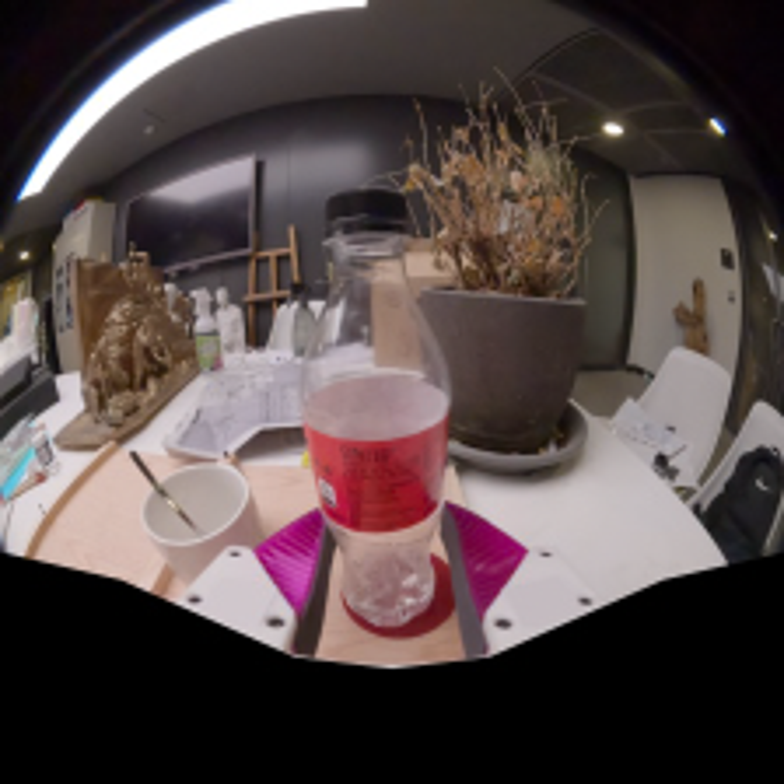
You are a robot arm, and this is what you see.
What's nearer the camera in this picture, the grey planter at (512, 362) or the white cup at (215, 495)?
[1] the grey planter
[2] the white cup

2

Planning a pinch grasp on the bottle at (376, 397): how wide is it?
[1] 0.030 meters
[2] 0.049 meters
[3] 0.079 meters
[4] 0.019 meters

2

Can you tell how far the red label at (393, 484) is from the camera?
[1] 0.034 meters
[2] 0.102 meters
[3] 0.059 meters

2

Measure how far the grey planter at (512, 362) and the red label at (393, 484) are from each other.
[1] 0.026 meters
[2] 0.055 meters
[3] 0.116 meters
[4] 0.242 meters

4

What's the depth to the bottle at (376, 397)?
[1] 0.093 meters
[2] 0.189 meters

1

